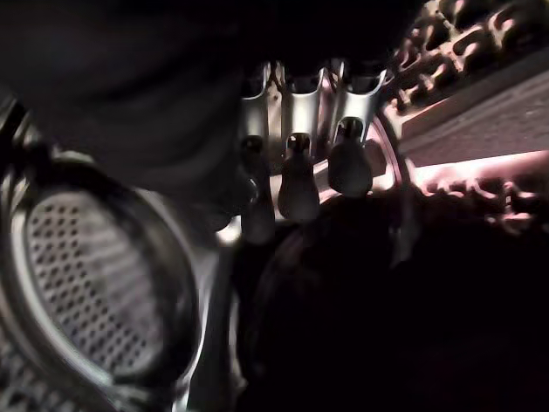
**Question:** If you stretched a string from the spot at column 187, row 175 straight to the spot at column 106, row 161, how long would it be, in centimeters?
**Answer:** Close to 2.2 centimeters.

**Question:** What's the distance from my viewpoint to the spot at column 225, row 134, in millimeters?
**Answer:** That's 81 millimeters.

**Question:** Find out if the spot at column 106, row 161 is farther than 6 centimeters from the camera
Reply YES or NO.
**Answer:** YES

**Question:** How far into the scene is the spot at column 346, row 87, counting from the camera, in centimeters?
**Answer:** Estimated at 9.7 centimeters.

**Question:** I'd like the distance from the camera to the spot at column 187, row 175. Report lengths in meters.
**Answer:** Roughly 0.086 meters.

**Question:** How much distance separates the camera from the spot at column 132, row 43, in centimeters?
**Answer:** The depth is 4.8 centimeters.

